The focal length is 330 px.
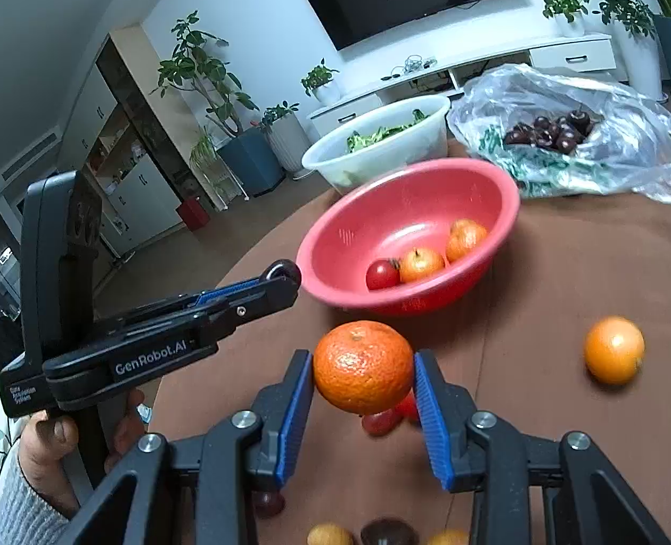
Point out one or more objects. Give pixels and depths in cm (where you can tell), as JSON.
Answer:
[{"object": "dark cherry", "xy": [389, 541], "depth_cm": 11.4}, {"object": "loose orange", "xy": [614, 349], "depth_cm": 11.8}, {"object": "bowl", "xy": [377, 209], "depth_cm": 34.2}, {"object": "brown round table", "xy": [627, 438]}]

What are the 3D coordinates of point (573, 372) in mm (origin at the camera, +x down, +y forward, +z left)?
(59, 148, -139)

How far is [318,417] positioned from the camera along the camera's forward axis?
223mm

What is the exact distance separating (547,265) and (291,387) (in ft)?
0.718

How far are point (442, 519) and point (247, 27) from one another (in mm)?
2820

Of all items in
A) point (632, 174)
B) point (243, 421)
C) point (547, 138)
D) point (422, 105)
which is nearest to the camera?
point (243, 421)

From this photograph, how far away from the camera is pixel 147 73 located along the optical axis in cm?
226.6

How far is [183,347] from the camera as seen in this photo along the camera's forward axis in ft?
0.412

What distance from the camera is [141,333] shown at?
11.8cm

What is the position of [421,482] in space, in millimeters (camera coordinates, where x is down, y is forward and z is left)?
(118, 151, -46)

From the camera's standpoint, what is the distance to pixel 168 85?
2.168 m

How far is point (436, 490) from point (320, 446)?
0.088 metres

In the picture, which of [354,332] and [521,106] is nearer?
[354,332]

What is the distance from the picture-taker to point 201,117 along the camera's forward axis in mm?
2613

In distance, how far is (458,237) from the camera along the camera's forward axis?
24.0 centimetres

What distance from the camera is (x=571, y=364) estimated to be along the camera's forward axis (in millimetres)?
152

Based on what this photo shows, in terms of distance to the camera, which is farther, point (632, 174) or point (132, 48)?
point (132, 48)

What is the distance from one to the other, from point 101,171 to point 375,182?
15.449ft
